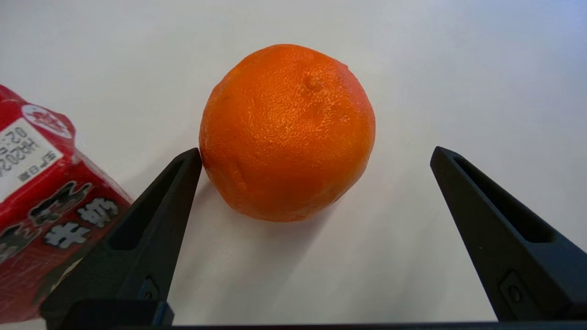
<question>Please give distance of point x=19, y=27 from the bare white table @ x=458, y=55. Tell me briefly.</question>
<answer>Estimated: 30.2 cm.</answer>
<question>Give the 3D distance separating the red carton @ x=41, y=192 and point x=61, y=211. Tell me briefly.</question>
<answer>1.2 cm or so.</answer>
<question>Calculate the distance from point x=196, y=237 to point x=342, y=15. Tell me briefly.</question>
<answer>Around 19.4 cm.</answer>
